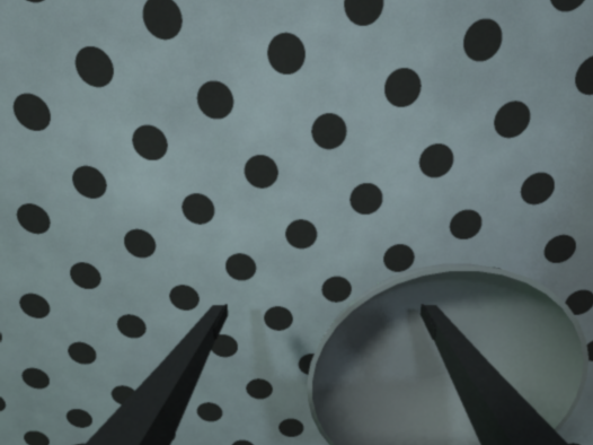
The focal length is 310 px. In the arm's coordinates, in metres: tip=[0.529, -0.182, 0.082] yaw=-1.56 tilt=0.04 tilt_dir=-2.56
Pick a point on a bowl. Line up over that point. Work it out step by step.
Bowl: at (407, 384)
Going straight down, the gripper lands at: (321, 263)
Offset right in the picture ≈ 0.065 m
Offset up in the picture ≈ -0.103 m
Picture right, in the arm's axes = (cos(yaw), sin(yaw)) = (cos(-1.56), sin(-1.56)) = (0.011, -1.000)
Picture up, in the arm's axes = (-sin(yaw), cos(yaw)) = (1.000, 0.011)
Move = offset right × picture right + offset up × picture up = 0.065 × (0.011, -1.000) + (-0.103) × (1.000, 0.011) = (-0.102, -0.066) m
Target = tip + move = (0.529, -0.182) + (-0.102, -0.066) = (0.427, -0.248) m
Length of the move = √((-0.102)² + (-0.066)²) = 0.121 m
Lined up before the move (within 0.02 m)? 0.121 ≥ 0.02, so no
